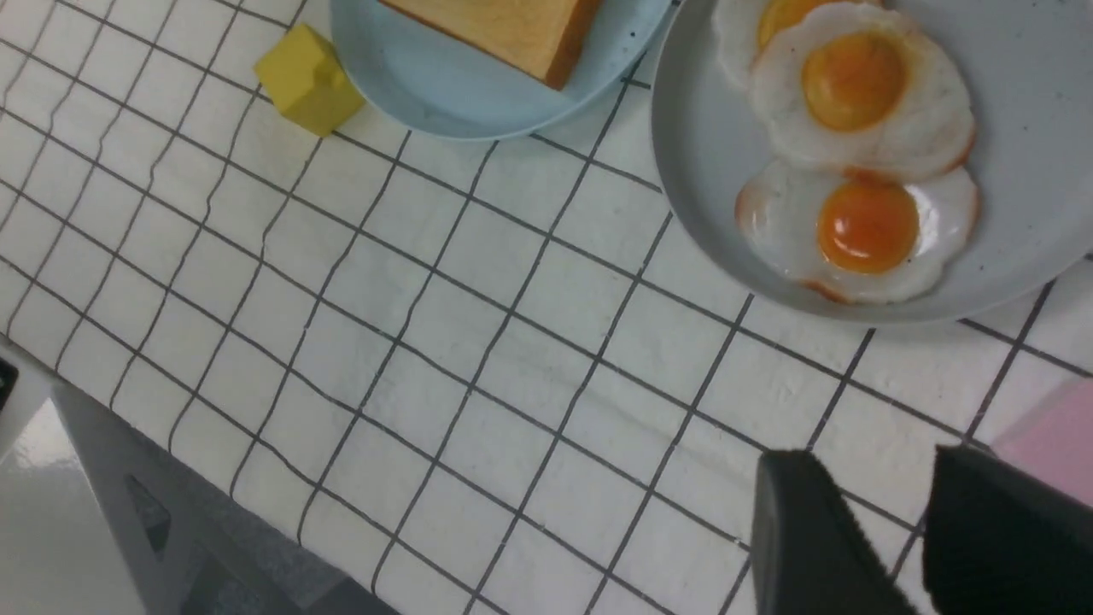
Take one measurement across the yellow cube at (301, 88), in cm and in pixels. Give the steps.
Real size ≈ 3.8 cm
Edge pixels: (276, 109), (336, 60)
Size in pixels = √((336 - 276)² + (109 - 60)²) = 77 px
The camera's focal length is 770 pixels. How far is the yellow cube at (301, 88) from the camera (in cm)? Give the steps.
Distance = focal length · real size / size in pixels = 770 · 3.8 / 77 = 38.0 cm
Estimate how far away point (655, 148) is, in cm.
32.7
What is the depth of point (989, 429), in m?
0.287
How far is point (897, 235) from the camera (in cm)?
29.8
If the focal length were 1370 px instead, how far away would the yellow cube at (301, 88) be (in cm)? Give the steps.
Distance = focal length · real size / size in pixels = 1370 · 3.8 / 77 = 67.6 cm
